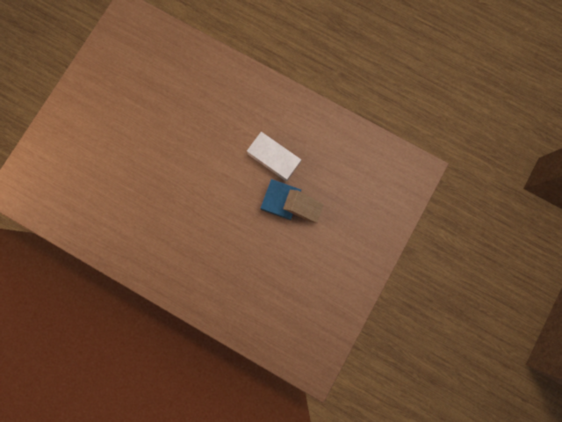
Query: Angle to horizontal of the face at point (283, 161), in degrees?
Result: Approx. 0 deg.
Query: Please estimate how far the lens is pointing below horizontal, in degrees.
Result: Approx. 83 deg.
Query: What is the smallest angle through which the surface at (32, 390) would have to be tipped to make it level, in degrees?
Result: Approx. 90 deg.
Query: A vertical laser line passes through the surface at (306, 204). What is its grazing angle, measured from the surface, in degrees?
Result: Approx. 49 deg.
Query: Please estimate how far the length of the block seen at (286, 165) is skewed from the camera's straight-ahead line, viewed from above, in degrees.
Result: Approx. 52 deg.
